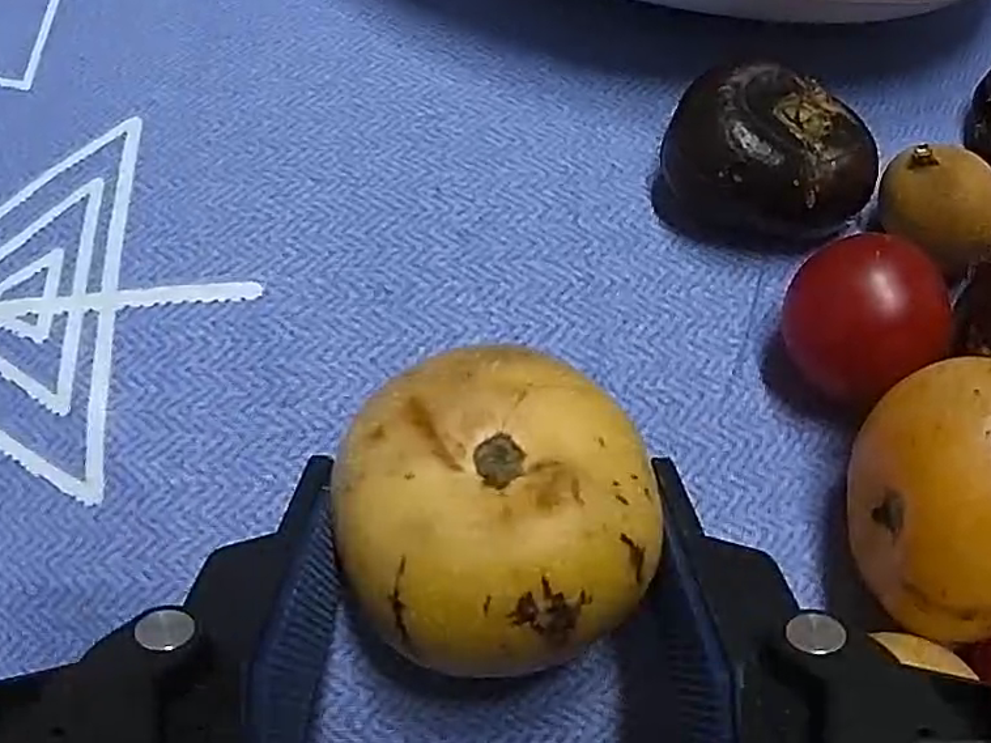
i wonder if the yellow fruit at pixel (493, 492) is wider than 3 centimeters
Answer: yes
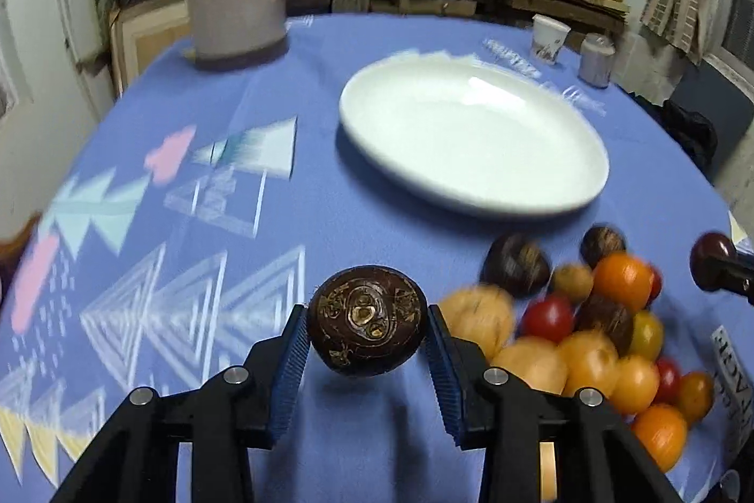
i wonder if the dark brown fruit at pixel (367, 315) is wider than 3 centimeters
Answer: yes
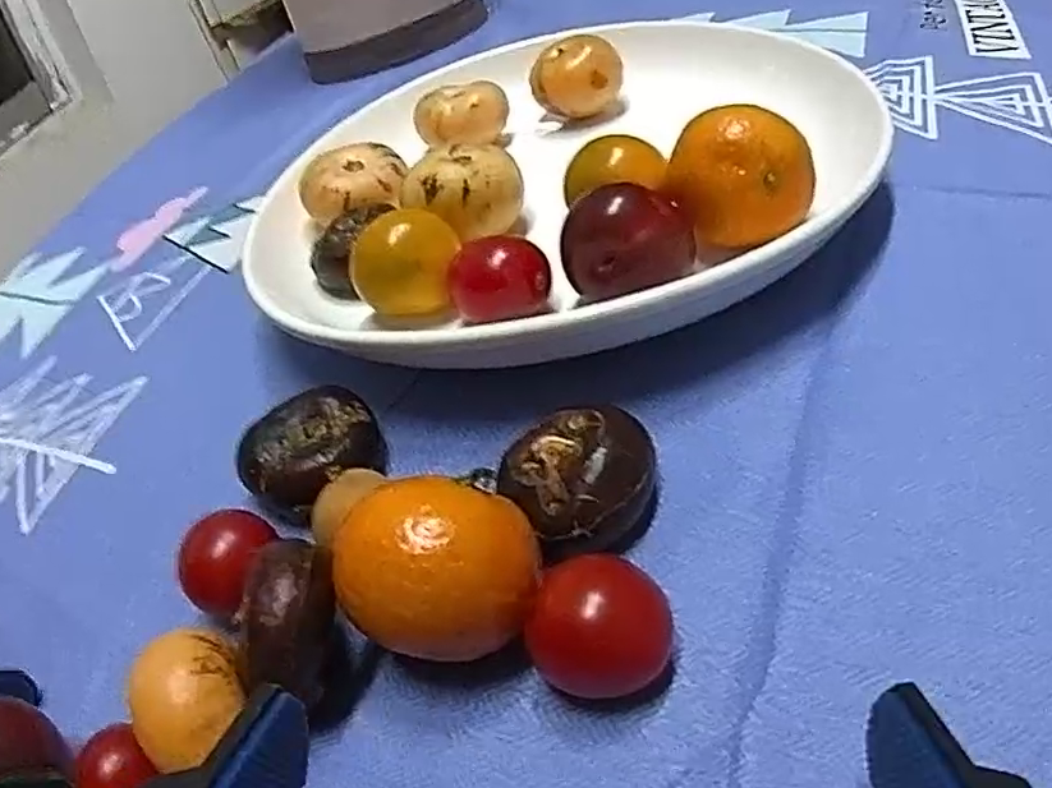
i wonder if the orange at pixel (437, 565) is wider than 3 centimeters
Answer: yes
